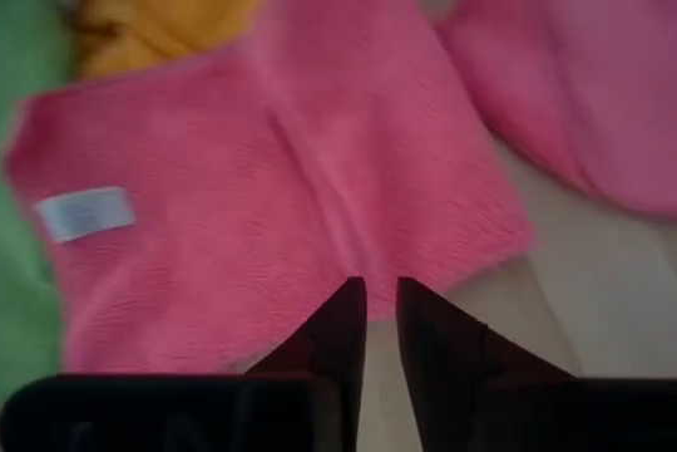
### Can you estimate how far the pink towel located at (281, 161) is from the white care label located at (92, 211)? Roughly is fine.
Approx. 90 mm

### Measured side to side, is the white care label located at (92, 211) larger than 50 mm? Reply YES or NO.
NO

### Checking: how far is the white care label located at (92, 211) from my camera right now? Roughly is fine.
Approx. 185 mm

